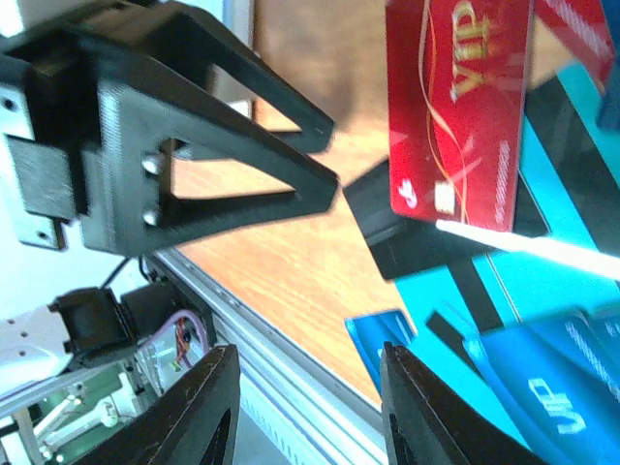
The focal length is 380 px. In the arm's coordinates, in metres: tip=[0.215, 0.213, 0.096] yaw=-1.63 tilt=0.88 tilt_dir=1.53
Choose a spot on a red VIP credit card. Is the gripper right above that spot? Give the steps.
Red VIP credit card: pixel (457, 52)
Where the gripper would land: (487, 253)
Error right in the picture ≈ -0.024 m
Error up in the picture ≈ 0.070 m
Picture right, in the arm's axes = (cos(yaw), sin(yaw)) = (cos(-1.63), sin(-1.63)) = (-0.059, -0.998)
Picture up, in the arm's axes = (-sin(yaw), cos(yaw)) = (0.998, -0.059)
Move = error right × picture right + error up × picture up = -0.024 × (-0.059, -0.998) + 0.070 × (0.998, -0.059) = (0.071, 0.020) m
Goal = tip + move = (0.215, 0.213) + (0.071, 0.020) = (0.286, 0.233) m
Length of the move = √(0.071² + 0.020²) = 0.074 m
Lined up (within 0.02 m)? 0.074 ≥ 0.02, so no
